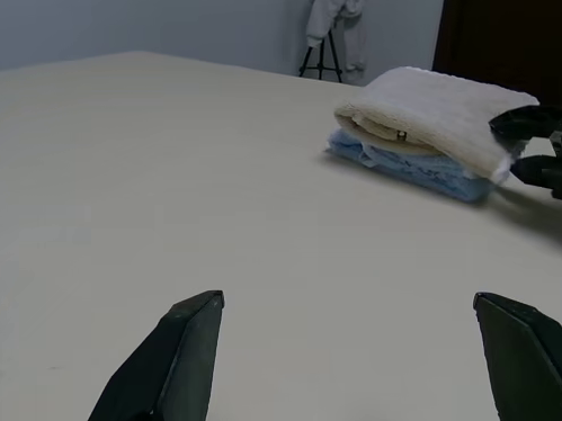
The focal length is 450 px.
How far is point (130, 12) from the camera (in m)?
1.153
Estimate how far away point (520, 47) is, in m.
2.054
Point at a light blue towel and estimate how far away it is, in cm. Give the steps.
Position in the image: (420, 175)
Edge pixels: (331, 136), (489, 192)
Span in pixels = √((489 − 331)² + (192 − 136)²) = 168 px
Physical span ≈ 17.5 cm
Depth = focal length × physical span / span in pixels = 450 × 17.5 / 168 = 46.9 cm
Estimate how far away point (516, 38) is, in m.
2.046
